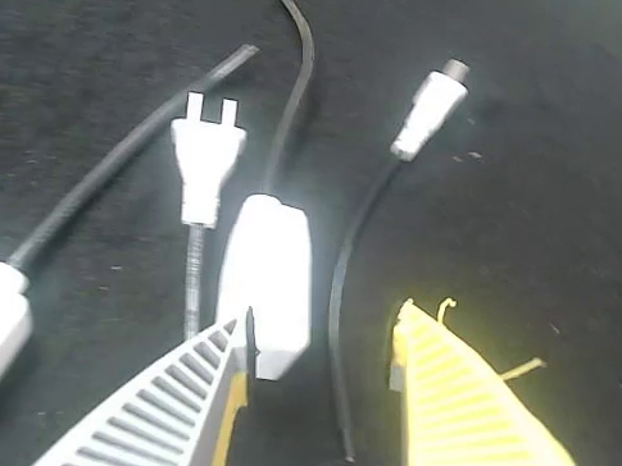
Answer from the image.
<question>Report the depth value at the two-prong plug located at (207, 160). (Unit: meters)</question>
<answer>0.206 meters.</answer>
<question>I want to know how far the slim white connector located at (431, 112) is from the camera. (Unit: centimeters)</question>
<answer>25.7 centimeters.</answer>
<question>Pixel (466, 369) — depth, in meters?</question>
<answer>0.105 meters.</answer>
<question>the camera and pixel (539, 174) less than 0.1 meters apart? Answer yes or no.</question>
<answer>No.</answer>
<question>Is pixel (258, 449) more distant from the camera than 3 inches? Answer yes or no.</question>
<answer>Yes.</answer>
